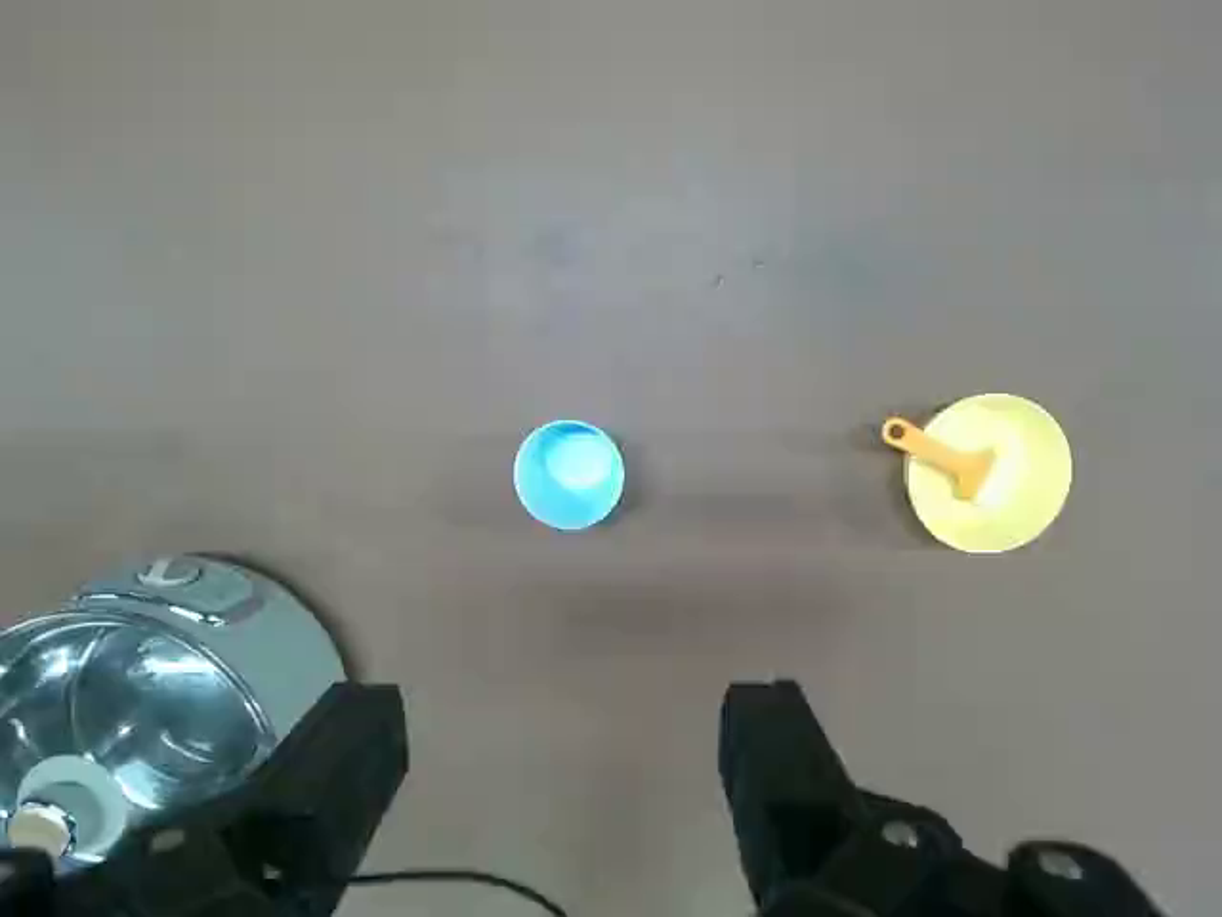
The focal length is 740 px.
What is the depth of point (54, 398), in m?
0.60
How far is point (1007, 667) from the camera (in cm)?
60.7
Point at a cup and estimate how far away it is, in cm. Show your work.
Pixel: (569, 474)
Edge pixels: (569, 421), (569, 530)
Size in the image = 530 - 421 = 109 px
Actual size ~ 8.3 cm
Depth = focal length * actual size / size in the image = 740 * 8.3 / 109 = 56.3 cm
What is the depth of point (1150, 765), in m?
0.61
